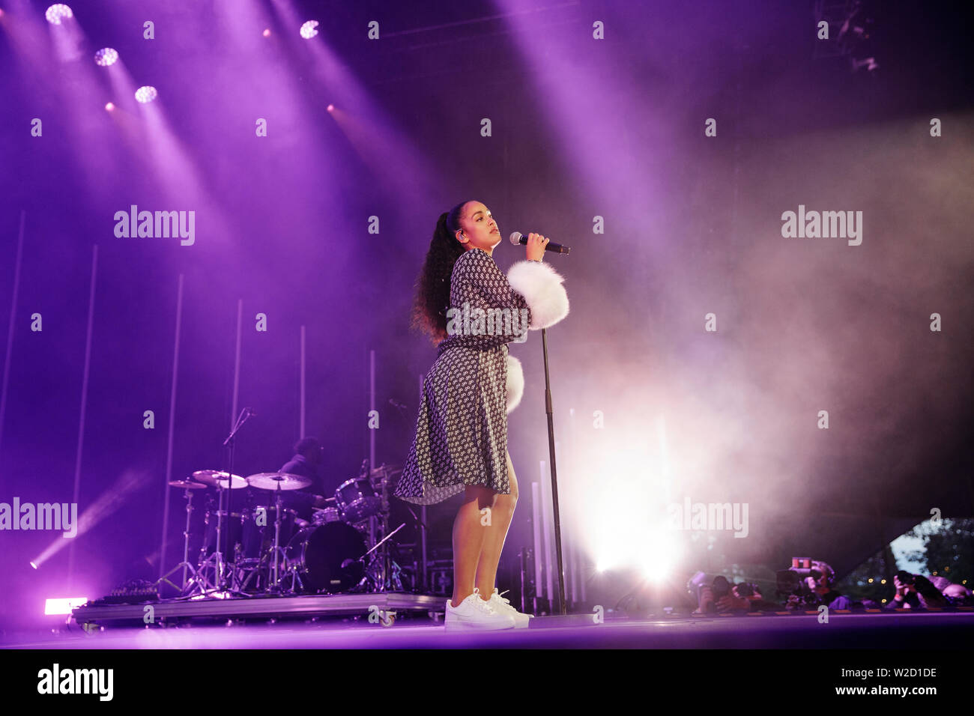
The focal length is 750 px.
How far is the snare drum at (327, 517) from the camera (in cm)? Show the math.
Edge pixels: (311, 520), (339, 513)
Physical span ≈ 22.3 cm
Span in the image = √((339 − 311)² + (520 − 513)²) = 29 px
Distance = focal length × physical span / span in the image = 750 × 22.3 / 29 = 576.7 cm
